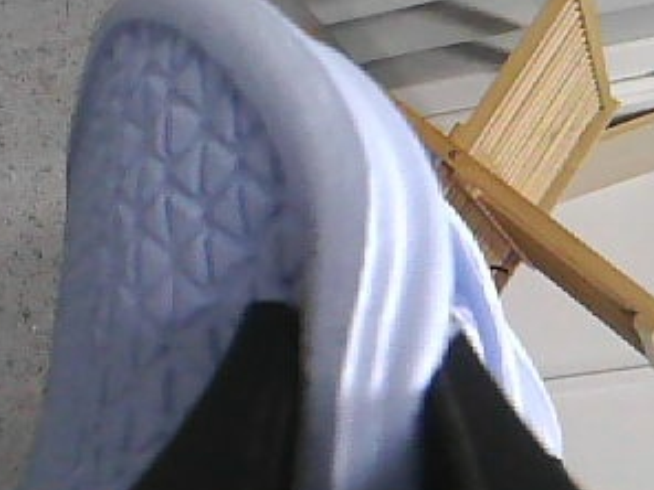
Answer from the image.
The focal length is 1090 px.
The distance between the lens and the blue slippers at (224, 270) is 4.8 inches.
The surface at (18, 100) is at a depth of 19.8 inches.
The estimated distance from the blue slippers at (224, 270) to the surface at (509, 475) is 1.8 inches.
The image puts the surface at (173, 338) at a depth of 5.0 inches.
Relative to the camera, the surface at (509, 475) sits at a depth of 3.4 inches.
The surface at (336, 29) and the surface at (5, 93) sit about 25.8 inches from each other.
The actual distance between the surface at (18, 100) and the surface at (617, 62) is close to 35.8 inches.
The surface at (336, 29) is at a depth of 43.7 inches.
